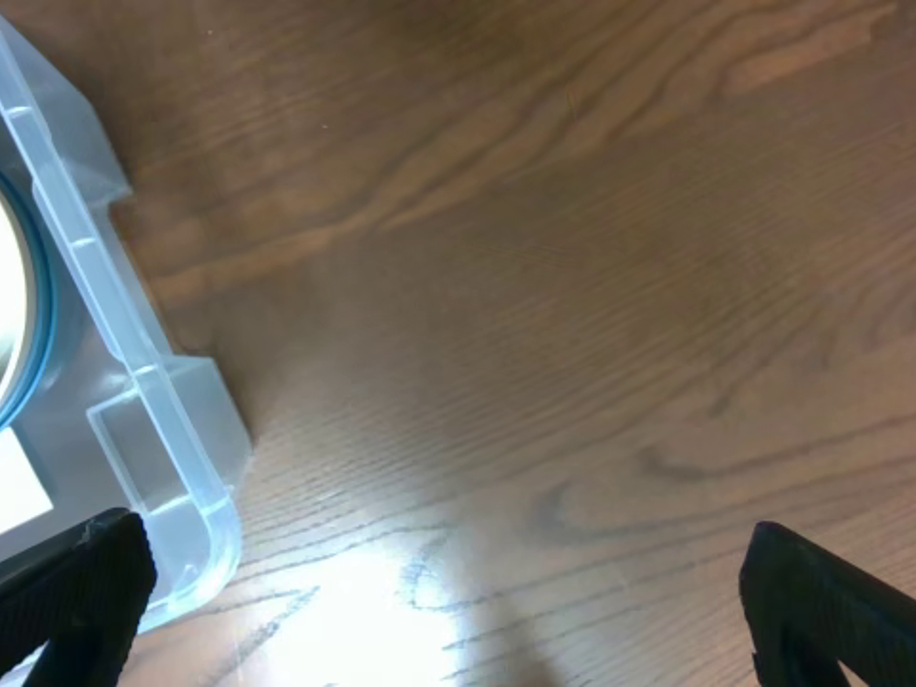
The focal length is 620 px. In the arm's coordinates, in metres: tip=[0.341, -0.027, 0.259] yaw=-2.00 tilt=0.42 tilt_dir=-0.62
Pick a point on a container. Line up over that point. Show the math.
Container: at (130, 436)
Going straight down, the gripper lands at: (400, 394)
Offset right in the picture ≈ -0.151 m
Offset up in the picture ≈ -0.023 m
Picture right, in the arm's axes = (cos(yaw), sin(yaw)) = (cos(-2.00), sin(-2.00)) = (-0.416, -0.909)
Picture up, in the arm's axes = (-sin(yaw), cos(yaw)) = (0.909, -0.416)
Move = offset right × picture right + offset up × picture up = -0.151 × (-0.416, -0.909) + (-0.023) × (0.909, -0.416) = (0.042, 0.147) m
New position = tip + move = (0.341, -0.027) + (0.042, 0.147) = (0.383, 0.120) m
Length of the move = √(0.042² + 0.147²) = 0.153 m
Lined up before the move (within 0.02 m)? 0.153 ≥ 0.02, so no
